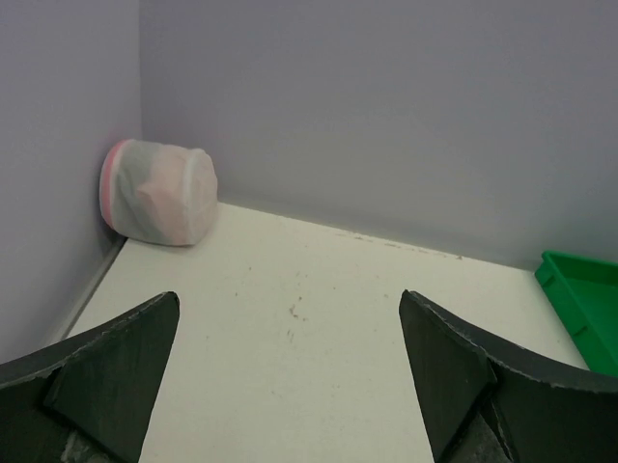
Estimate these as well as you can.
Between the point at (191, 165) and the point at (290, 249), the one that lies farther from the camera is the point at (290, 249).
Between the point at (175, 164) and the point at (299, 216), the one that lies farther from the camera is the point at (299, 216).
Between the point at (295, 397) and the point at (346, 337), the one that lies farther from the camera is the point at (346, 337).
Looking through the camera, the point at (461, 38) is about 0.577 m away.
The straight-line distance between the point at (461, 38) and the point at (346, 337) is 0.502 m.
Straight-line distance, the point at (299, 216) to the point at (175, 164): 0.303 m.
